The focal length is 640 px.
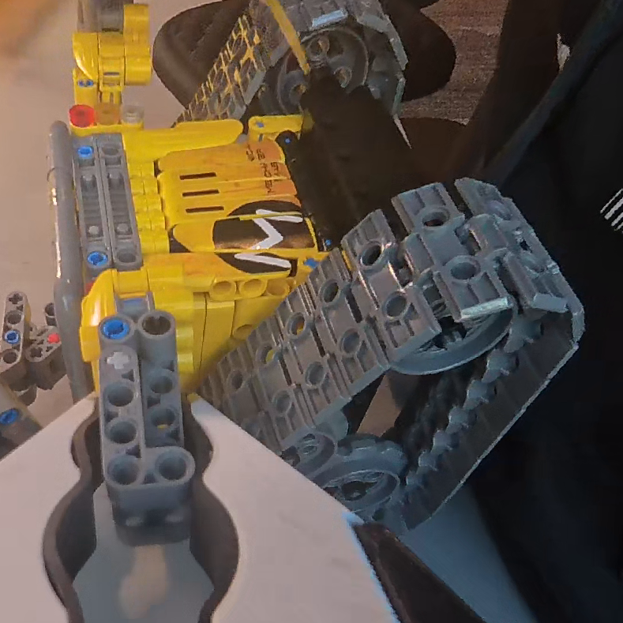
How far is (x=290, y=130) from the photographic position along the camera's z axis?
0.22 m

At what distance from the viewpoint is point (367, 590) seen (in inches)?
3.25

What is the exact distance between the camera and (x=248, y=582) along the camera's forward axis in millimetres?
80

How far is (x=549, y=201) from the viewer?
251 mm

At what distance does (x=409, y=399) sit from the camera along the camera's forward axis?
0.19m

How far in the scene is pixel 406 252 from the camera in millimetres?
154

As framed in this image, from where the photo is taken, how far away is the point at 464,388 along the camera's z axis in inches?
6.90

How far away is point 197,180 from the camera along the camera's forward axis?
199mm
